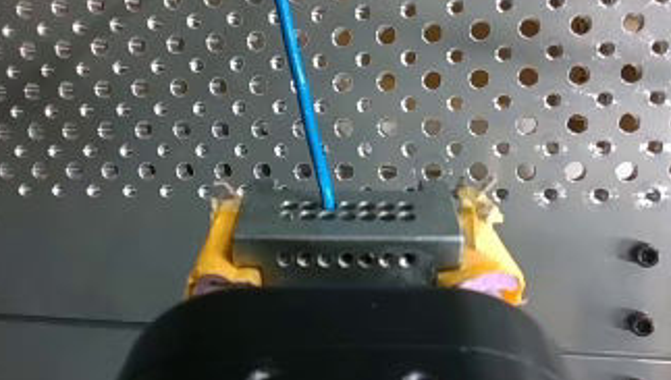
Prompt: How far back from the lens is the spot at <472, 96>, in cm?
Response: 26.8

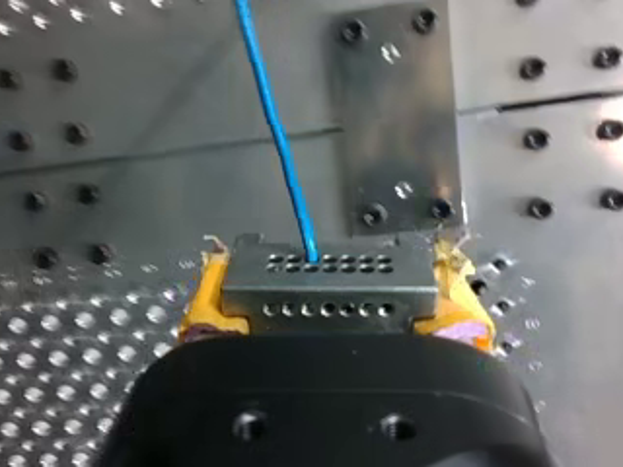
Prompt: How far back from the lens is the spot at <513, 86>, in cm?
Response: 25.0

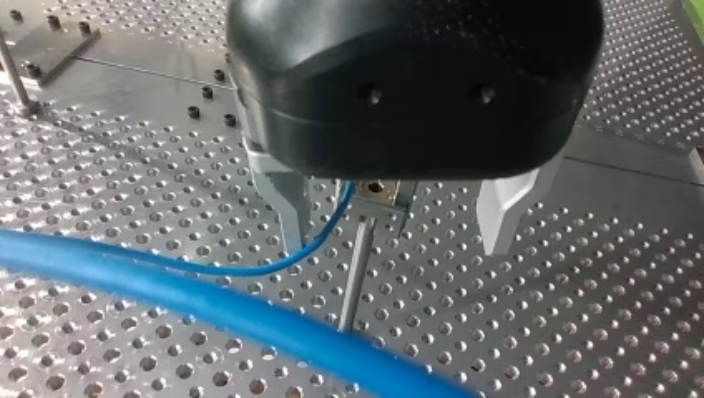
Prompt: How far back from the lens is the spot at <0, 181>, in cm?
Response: 34.6

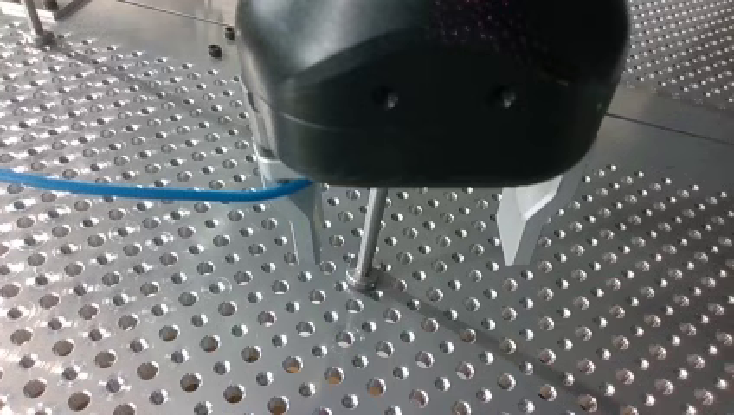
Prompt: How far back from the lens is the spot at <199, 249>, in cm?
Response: 28.6

